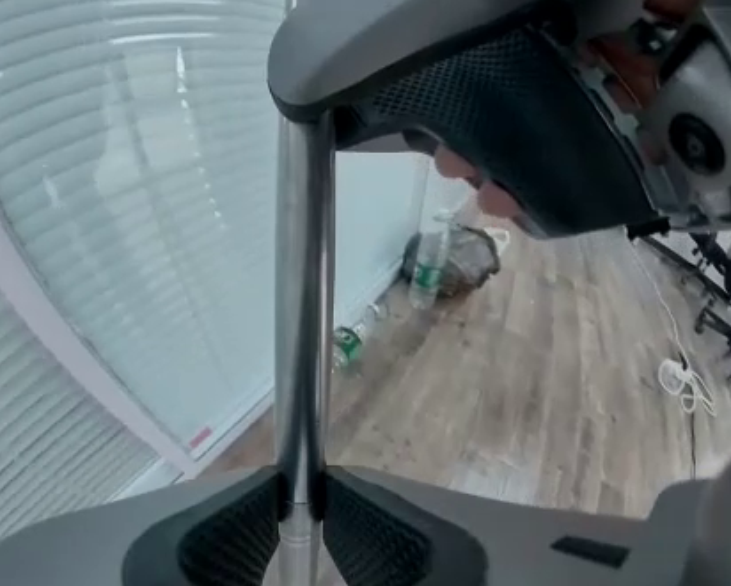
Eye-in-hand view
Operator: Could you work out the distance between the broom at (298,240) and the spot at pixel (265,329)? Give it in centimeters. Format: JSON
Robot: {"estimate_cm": 44.8}
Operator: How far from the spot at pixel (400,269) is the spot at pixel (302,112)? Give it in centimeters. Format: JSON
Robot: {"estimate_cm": 97.9}
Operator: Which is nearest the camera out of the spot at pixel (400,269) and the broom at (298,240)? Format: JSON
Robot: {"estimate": "broom at (298,240)"}
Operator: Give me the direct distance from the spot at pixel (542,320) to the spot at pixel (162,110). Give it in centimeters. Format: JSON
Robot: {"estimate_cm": 118.7}
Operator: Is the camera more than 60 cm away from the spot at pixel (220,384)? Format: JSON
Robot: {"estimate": false}
